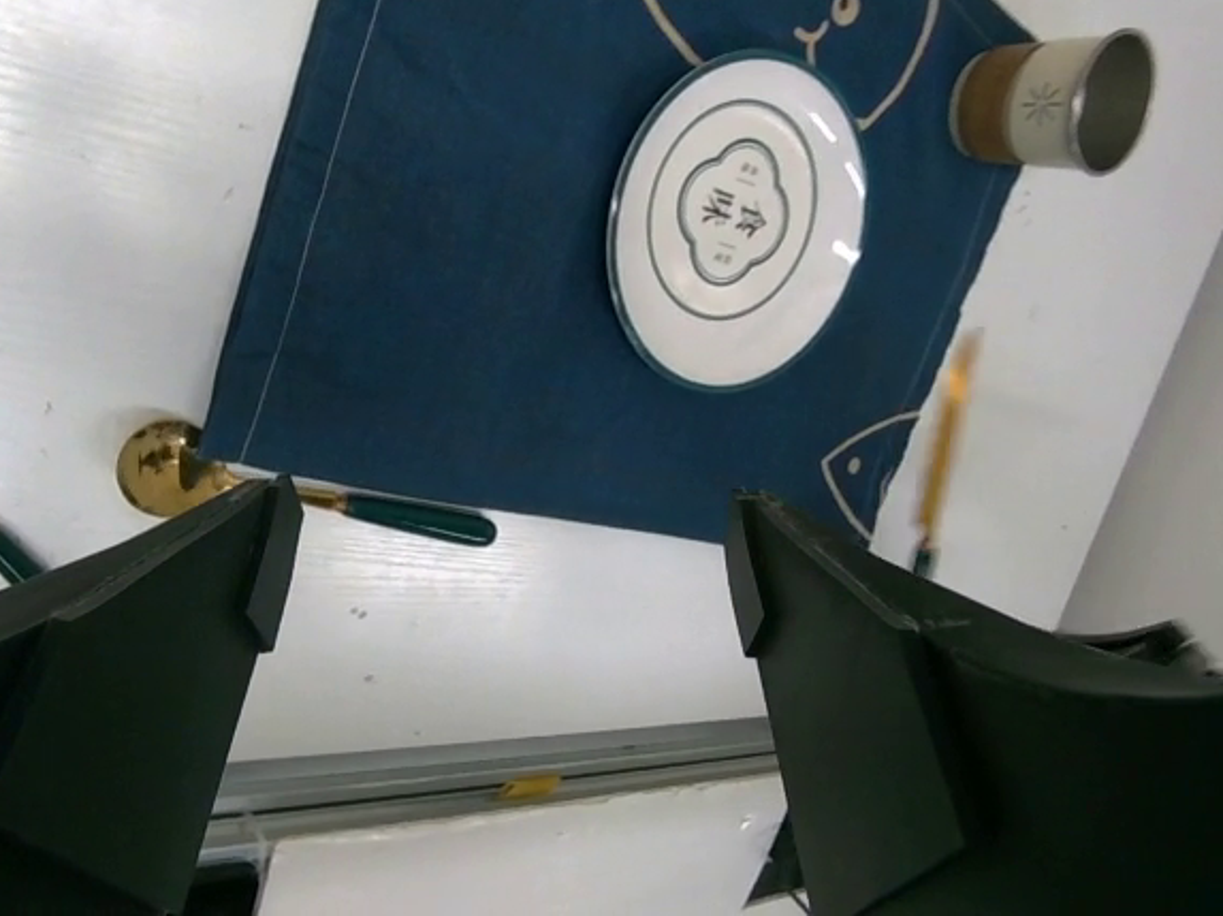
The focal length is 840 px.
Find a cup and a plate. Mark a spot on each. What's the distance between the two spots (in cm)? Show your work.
Cup: pixel (1055, 103), depth ≈ 46.4 cm
Plate: pixel (741, 188), depth ≈ 45.2 cm
Gap in the image plane ≈ 18.7 cm
Depth gap = 46.4 - 45.2 = 1.2 cm
Distance = √(gap in the image plane² + depth gap²) = √(18.7² + 1.2²) = 18.7 cm
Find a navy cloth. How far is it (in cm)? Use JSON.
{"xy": [427, 344], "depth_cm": 39.3}
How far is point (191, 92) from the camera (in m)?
0.317
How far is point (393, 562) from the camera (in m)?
0.422
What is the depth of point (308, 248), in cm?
35.3
